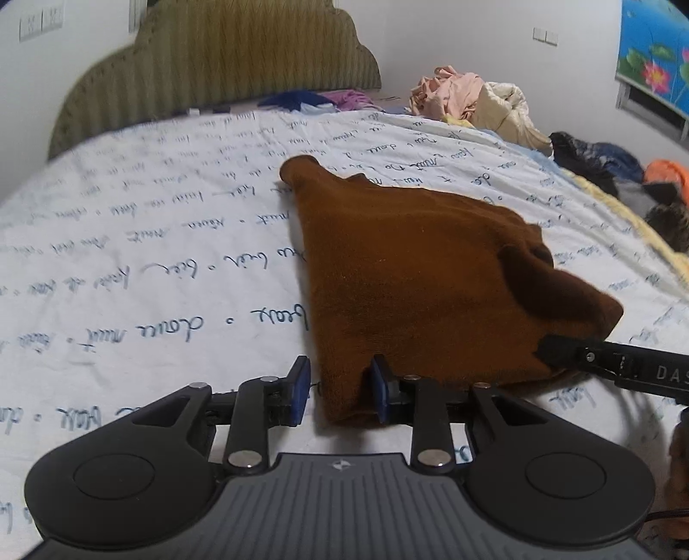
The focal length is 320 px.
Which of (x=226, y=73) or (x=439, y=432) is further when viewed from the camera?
(x=226, y=73)

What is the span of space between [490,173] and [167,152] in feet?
1.65

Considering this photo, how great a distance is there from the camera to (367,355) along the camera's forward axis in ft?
0.52

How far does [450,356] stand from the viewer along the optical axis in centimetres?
15.6

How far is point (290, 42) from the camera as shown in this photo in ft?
4.10

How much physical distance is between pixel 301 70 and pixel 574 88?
5.450 ft

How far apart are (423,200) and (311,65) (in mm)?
1613

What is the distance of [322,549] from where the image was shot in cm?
3.8

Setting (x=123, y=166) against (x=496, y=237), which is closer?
(x=496, y=237)

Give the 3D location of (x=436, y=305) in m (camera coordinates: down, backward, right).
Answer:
(0.011, -0.183, 0.056)

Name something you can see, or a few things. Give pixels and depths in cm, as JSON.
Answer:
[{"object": "olive ribbed headboard", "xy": [224, 56], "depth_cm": 103.1}, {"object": "small brown knit garment", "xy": [413, 275], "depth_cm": 19.5}]

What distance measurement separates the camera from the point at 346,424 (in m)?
0.15

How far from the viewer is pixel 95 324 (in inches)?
7.07

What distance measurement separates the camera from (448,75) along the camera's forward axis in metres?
0.99

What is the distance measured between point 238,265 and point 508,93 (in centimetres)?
102.1

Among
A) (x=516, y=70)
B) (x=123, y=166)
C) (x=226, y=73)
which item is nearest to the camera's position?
(x=123, y=166)

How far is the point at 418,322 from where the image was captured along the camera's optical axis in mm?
176

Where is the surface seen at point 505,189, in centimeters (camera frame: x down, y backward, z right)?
(-13.9, -40.5, 23.7)
